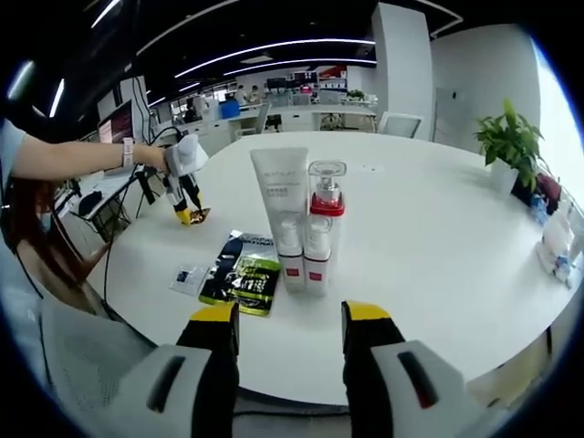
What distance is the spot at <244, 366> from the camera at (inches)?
That's 6.8 inches.
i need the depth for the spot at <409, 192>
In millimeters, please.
It's roughly 442 millimeters from the lens.
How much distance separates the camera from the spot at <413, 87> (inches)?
The spot at <413, 87> sits about 67.2 inches away.
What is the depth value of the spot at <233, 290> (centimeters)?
The spot at <233, 290> sits about 26.3 centimeters away.
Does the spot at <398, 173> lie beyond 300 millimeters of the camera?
Yes
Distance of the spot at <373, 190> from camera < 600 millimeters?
Yes
